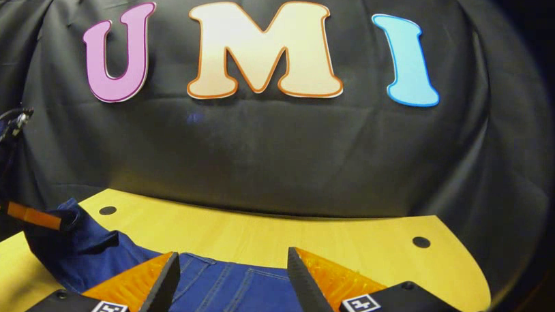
1. Is pixel (303, 6) in excess of 20 centimeters from the lens?
(a) Yes
(b) No
a
2. Depth reading at the waist at (245, 311)?
(a) 44.2 centimeters
(b) 23.5 centimeters
b
3. I'd like the distance from the camera to pixel (393, 209).
(a) 15.4 centimeters
(b) 8.1 centimeters
(c) 29.5 centimeters
(d) 56.4 centimeters
d
4. Need depth of pixel (104, 127) from the camera.
(a) 27.6 centimeters
(b) 52.3 centimeters
b
5. I want to know how far pixel (284, 308) is from the camera.
(a) 49.8 centimeters
(b) 101.9 centimeters
(c) 24.3 centimeters
(d) 11.9 centimeters
c
6. Which is at a greater distance from the camera, pixel (283, 263) or pixel (331, 201)?
(a) pixel (331, 201)
(b) pixel (283, 263)
a
